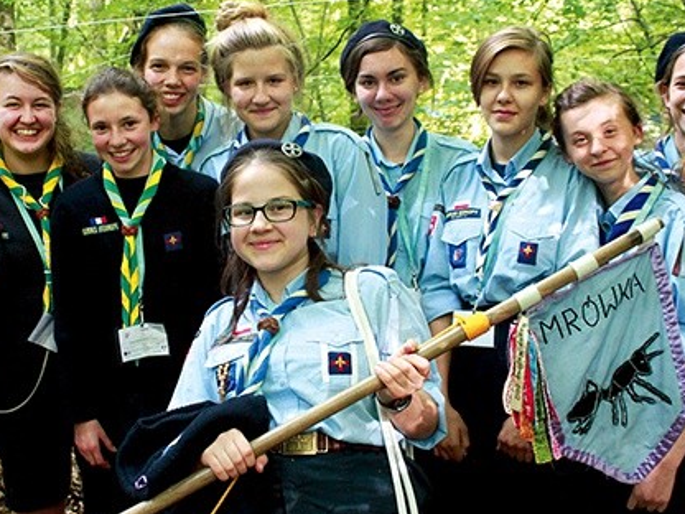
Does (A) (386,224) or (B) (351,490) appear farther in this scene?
(A) (386,224)

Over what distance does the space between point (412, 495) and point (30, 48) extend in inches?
267

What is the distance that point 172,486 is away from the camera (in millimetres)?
2335

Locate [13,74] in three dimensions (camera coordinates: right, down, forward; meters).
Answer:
(-1.28, -0.71, 3.44)

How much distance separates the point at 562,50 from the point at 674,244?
4.46 meters

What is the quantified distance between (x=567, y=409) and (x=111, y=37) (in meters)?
6.42

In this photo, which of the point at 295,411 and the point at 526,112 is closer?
the point at 295,411

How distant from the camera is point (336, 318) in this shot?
258 cm

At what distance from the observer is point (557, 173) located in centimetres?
319

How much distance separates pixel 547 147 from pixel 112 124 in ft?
5.13

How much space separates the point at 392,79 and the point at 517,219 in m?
0.73

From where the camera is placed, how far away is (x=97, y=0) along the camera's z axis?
8074 millimetres

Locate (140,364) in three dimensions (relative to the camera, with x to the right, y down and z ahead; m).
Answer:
(-0.73, 0.39, 3.24)

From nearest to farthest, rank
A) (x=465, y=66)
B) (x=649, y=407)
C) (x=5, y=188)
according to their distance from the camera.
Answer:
(x=649, y=407) → (x=5, y=188) → (x=465, y=66)

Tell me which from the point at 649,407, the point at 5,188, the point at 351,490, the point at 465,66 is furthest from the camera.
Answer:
the point at 465,66

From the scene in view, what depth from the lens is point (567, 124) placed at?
125 inches

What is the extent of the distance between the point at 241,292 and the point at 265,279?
10cm

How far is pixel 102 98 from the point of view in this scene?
3248 millimetres

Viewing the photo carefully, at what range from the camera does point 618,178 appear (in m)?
3.10

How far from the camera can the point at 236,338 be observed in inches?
105

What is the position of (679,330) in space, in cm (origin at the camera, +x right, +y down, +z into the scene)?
(107, 23, 295)

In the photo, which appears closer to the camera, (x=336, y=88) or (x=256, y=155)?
(x=256, y=155)

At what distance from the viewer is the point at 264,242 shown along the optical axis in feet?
8.61
